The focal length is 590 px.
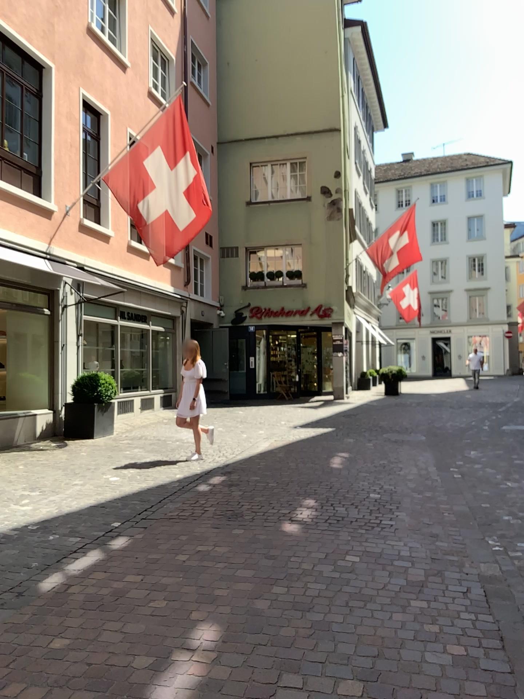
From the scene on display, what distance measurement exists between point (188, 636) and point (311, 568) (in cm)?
115

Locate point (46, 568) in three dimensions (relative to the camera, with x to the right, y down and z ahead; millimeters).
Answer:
(-1455, 1479, 3943)

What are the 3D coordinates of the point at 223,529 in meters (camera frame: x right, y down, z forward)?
(-0.31, 1.43, 4.60)

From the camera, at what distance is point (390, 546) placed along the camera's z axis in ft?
13.6

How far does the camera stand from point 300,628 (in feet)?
9.74

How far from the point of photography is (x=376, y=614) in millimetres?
3156

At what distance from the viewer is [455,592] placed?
347 centimetres

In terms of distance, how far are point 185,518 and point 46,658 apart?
2.26 metres

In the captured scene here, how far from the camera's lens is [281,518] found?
15.7 ft

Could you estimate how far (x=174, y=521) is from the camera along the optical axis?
488 centimetres

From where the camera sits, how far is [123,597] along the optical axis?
133 inches

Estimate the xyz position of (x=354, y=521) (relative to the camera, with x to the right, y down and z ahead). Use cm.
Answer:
(72, 137, 463)

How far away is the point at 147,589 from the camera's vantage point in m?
3.51

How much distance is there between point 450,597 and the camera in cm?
339
